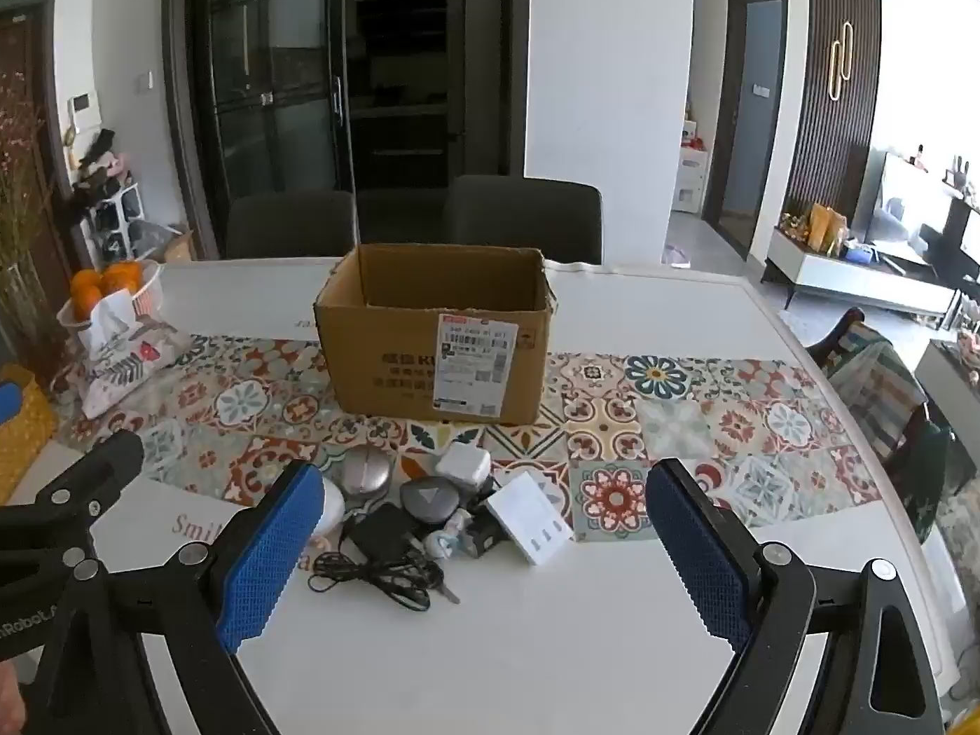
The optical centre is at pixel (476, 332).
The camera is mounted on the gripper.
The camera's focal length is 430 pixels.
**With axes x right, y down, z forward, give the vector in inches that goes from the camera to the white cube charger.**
(-0.7, 4.6, 16.5)

